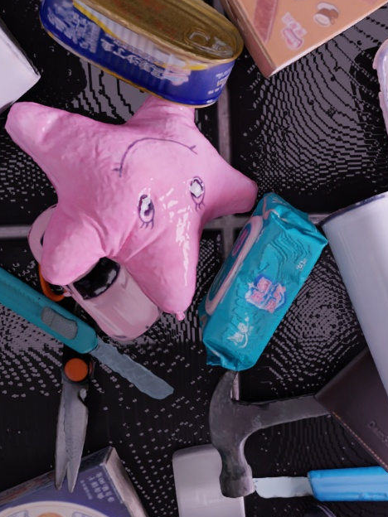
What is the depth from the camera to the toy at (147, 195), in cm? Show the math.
Opposite edges: (14, 105), (182, 319)
Physical span parallel to the image plane ≈ 20.0 cm
Span in pixels = √((182 - 14)² + (319 - 105)²) = 272 px
Focal length ≈ 760 px
Depth = focal length · physical span / span in pixels = 760 · 20.0 / 272 = 55.9 cm
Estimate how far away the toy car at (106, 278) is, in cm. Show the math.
Opposite edges: (34, 221), (145, 331)
Physical span parallel to the image plane ≈ 12.0 cm
Span in pixels = √((145 - 34)² + (331 - 221)²) = 156 px
Depth = focal length · physical span / span in pixels = 760 · 12.0 / 156 = 58.5 cm
